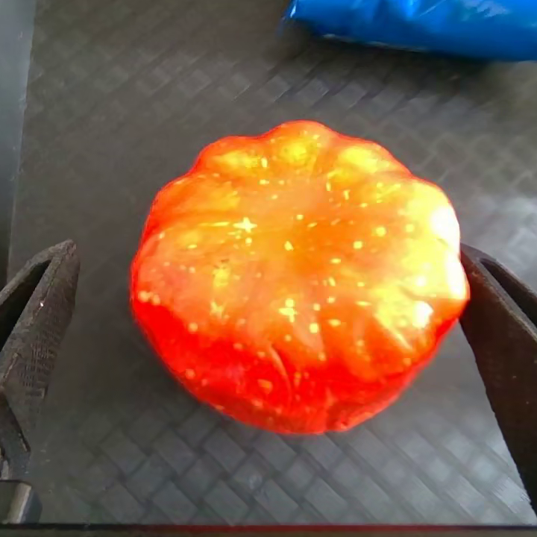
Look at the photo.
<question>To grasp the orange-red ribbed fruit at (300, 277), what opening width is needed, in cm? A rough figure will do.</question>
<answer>7 centimeters</answer>
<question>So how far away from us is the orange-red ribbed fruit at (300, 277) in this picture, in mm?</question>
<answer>100 millimeters</answer>
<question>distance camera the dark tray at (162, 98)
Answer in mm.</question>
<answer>175 millimeters</answer>
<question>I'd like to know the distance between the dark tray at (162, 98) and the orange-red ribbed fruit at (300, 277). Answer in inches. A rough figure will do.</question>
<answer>4 inches</answer>
